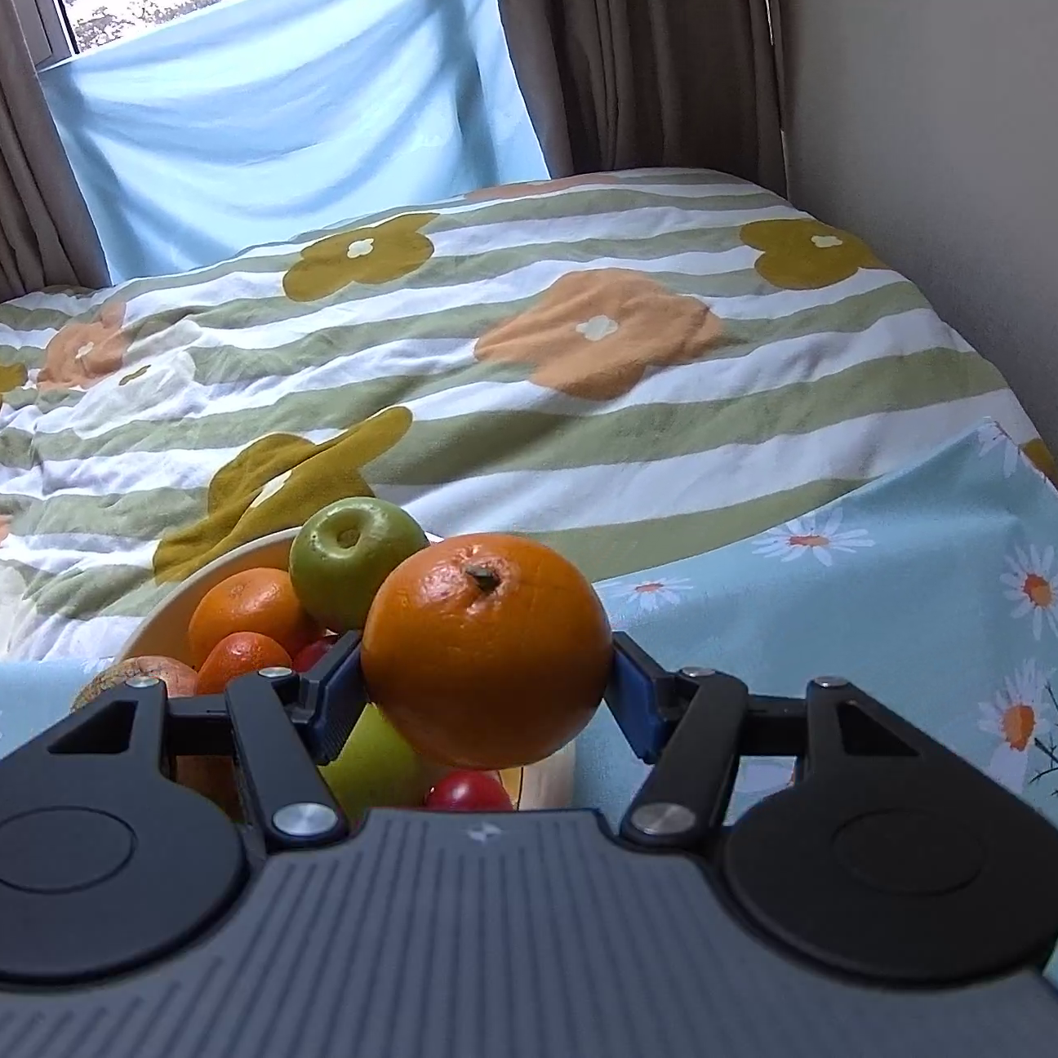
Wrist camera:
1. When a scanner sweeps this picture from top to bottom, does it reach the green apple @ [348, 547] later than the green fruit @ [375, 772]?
no
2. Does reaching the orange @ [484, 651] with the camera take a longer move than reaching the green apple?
no
